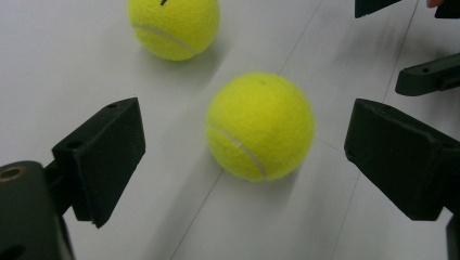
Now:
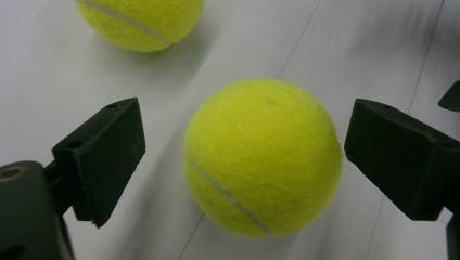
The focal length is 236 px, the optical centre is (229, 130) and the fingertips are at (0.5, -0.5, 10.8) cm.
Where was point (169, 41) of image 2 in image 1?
[195, 52]
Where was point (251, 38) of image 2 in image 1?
[254, 51]
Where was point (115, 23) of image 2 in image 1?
[160, 39]
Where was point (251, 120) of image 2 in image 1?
[249, 97]
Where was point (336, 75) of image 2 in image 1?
[322, 77]
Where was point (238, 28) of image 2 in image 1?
[244, 44]
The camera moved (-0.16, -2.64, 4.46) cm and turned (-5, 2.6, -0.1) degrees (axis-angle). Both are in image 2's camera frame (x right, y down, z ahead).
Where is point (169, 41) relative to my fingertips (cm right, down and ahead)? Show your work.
Same point in image 1: (195, 52)
Lens distortion: small
With the camera's turn undone = (195, 52) rotated by (5, -2.6, 0.1) degrees = (183, 28)
Disparity in x = 183 − 169 = 14 px
Pixels from centre = 183 − 229 = -46 px
Depth = (focal length × move right − pixels from centre × move ahead) / disparity = (236 × (-0.16) − (-46) × 4.46) / 14 = (-37.76 − (-205.16)) / 14 = 167.4 / 14 = 12.0 cm
Right of the camera = (x − centre x) × depth / focal length = (169 − 229) × 12.0 / 236 = -3.1 cm
Down from the camera = (y − centre y) × depth / focal length = (41 − 130) × 12.0 / 236 = -4.5 cm
Offset = (right, down, depth) − fingertips = (-3.1, -4.5, 12.0) − (0.5, -0.5, 10.8) = (-3.6, -4.0, 1.2) cm
Is that point where the fingertips would close? no
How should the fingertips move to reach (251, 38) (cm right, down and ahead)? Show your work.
Same point in image 1: (254, 51)
Lens distortion: small
With the camera's turn undone = (254, 51) rotated by (5, -2.6, 0.1) degrees = (244, 28)
Disparity in y = 28 − 38 = -10 px
Pixels from centre = 28 − 130 = -102 px
Depth = (focal length × move down − pixels from centre × move ahead) / disparity = (236 × (-2.64) − (-102) × 4.46) / (-10) = (-623.04 − (-454.92)) / (-10) = -168.12 / (-10) = 16.8 cm
Right of the camera = (x − centre x) × depth / focal length = (251 − 229) × 16.8 / 236 = 1.6 cm
Down from the camera = (y − centre y) × depth / focal length = (38 − 130) × 16.8 / 236 = -6.5 cm
Offset = (right, down, depth) − fingertips = (1.6, -6.5, 16.8) − (0.5, -0.5, 10.8) = (1.1, -6.0, 6.0) cm
Is that point where the fingertips would close? no
